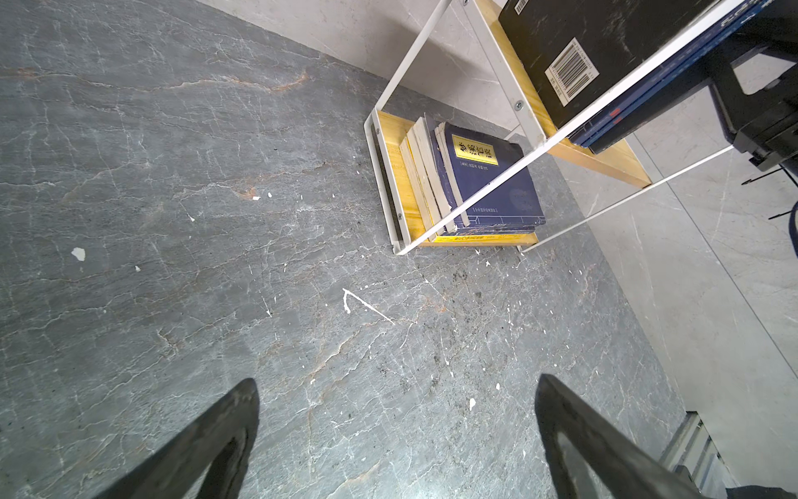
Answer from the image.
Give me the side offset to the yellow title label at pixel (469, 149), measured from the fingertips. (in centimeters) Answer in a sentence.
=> The left/right displacement of the yellow title label at pixel (469, 149) relative to the tool tip is 9.4 centimeters right.
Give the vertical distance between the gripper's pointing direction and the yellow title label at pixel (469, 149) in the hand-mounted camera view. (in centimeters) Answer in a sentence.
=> In the eye-in-hand camera, the up/down gap between the gripper's aim and the yellow title label at pixel (469, 149) is 2.0 centimeters up.
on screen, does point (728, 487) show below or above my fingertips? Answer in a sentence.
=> In the image, point (728, 487) is below the fingertips.
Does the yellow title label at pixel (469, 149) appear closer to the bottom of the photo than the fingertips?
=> No.
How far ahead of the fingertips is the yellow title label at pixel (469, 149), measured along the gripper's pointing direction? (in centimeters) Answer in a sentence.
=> Along the gripper's pointing direction, the yellow title label at pixel (469, 149) lies ahead of the fingertips by 31.4 centimeters.
